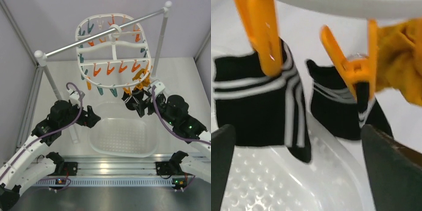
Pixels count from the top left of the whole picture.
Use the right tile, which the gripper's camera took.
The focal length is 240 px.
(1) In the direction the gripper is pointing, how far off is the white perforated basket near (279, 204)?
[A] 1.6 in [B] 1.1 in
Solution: [B] 1.1 in
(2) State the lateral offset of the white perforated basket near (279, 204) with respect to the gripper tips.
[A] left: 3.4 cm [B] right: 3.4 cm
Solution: [A] left: 3.4 cm
